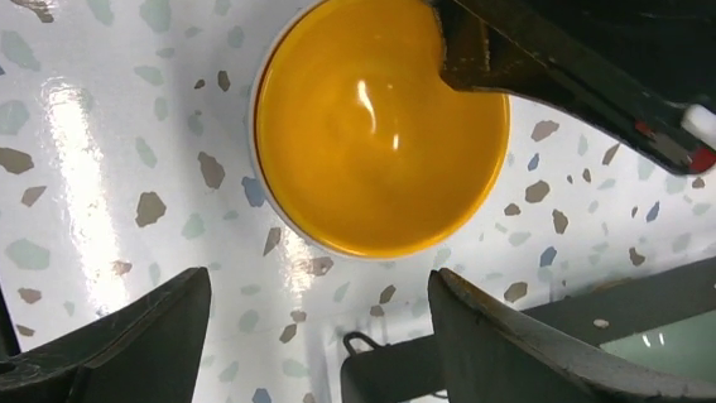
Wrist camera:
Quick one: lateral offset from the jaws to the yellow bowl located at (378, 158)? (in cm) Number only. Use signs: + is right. 2.9
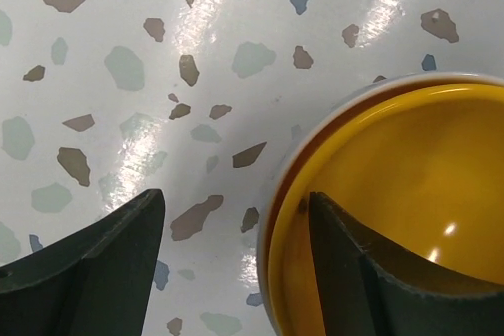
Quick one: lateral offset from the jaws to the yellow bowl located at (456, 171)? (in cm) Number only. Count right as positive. 8.7
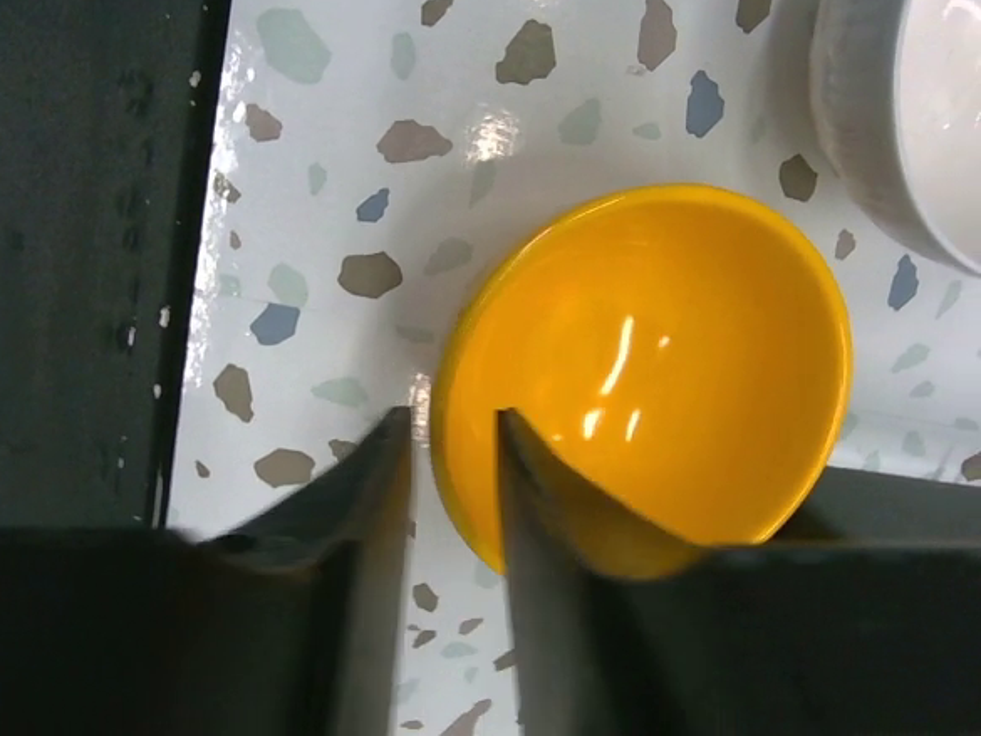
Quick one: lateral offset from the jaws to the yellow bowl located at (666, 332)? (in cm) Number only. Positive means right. 6.4
